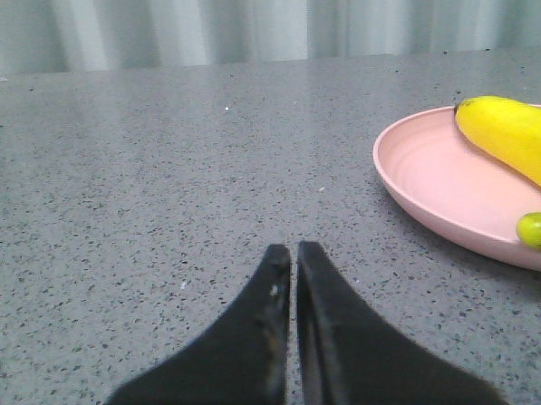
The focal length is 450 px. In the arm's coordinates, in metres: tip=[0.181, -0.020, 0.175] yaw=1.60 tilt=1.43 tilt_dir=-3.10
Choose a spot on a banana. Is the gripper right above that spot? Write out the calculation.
Banana: at (530, 148)
Where the gripper would land: below the image
Gap right in the image ≈ 0.150 m
Gap up in the image ≈ 0.164 m
Image right, in the arm's axes = (cos(yaw), sin(yaw)) = (cos(1.60), sin(1.60)) = (-0.029, 1.000)
Image up, in the arm's axes = (-sin(yaw), cos(yaw)) = (-1.000, -0.029)
Move = gap right * image right + gap up * image up = 0.150 * (-0.029, 1.000) + 0.164 * (-1.000, -0.029) = (-0.168, 0.145) m
Target = tip + move = (0.181, -0.020) + (-0.168, 0.145) = (0.013, 0.125) m
Length of the move = sqrt((-0.168)^2 + 0.145^2) = 0.222 m
Lined up (within 0.02 m)? 0.222 >= 0.02, so no
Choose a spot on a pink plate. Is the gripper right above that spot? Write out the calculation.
Pink plate: at (436, 183)
Where the gripper would land: below the image
Gap right in the image ≈ 0.101 m
Gap up in the image ≈ 0.176 m
Image right, in the arm's axes = (cos(yaw), sin(yaw)) = (cos(1.60), sin(1.60)) = (-0.029, 1.000)
Image up, in the arm's axes = (-sin(yaw), cos(yaw)) = (-1.000, -0.029)
Move = gap right * image right + gap up * image up = 0.101 * (-0.029, 1.000) + 0.176 * (-1.000, -0.029) = (-0.179, 0.096) m
Target = tip + move = (0.181, -0.020) + (-0.179, 0.096) = (0.002, 0.076) m
Length of the move = sqrt((-0.179)^2 + 0.096^2) = 0.203 m
Lined up (within 0.02 m)? 0.203 >= 0.02, so no
